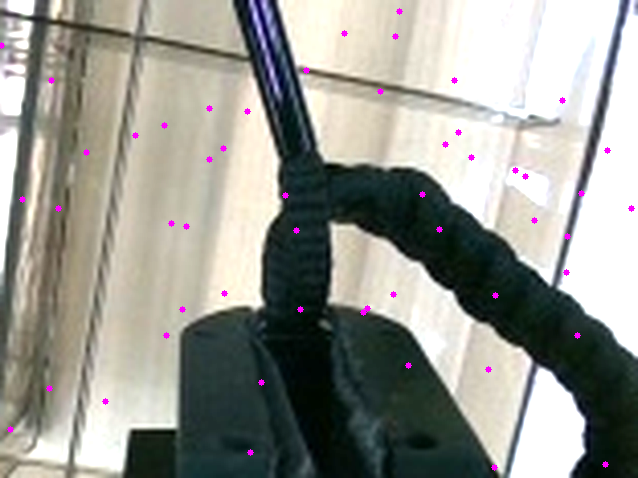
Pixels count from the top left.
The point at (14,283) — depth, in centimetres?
18.0 cm
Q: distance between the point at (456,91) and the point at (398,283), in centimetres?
4.0 cm
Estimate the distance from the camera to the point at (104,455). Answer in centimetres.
18.6 cm
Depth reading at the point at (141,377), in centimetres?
18.5 cm
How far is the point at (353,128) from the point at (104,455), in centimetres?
8.7 cm
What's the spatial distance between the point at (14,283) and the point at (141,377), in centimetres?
3.3 cm
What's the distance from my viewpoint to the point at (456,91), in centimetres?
18.5 cm
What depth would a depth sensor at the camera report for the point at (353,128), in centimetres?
18.4 cm
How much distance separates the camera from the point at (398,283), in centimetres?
18.8 cm
